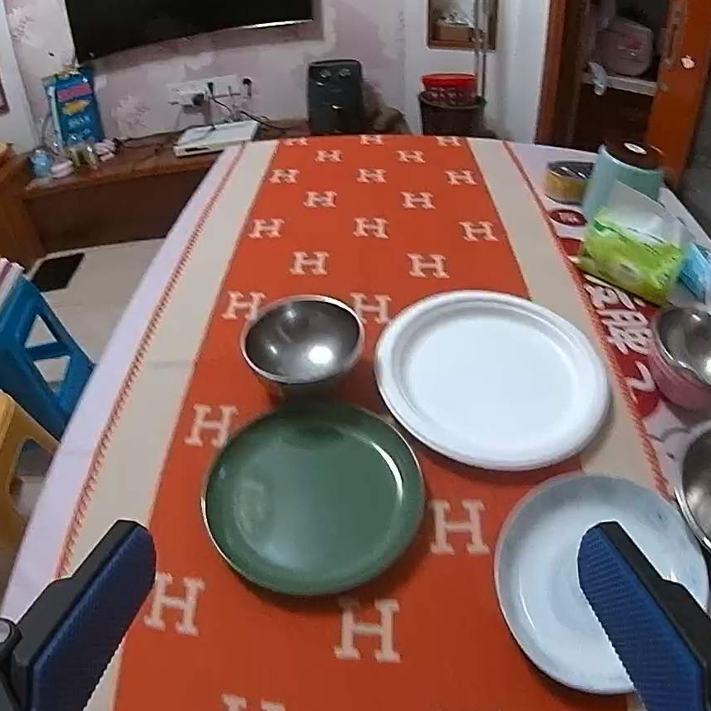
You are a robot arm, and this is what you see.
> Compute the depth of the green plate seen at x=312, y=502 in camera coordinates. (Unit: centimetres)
Around 40.2 centimetres.
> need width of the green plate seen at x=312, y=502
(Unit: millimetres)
About 175 millimetres.
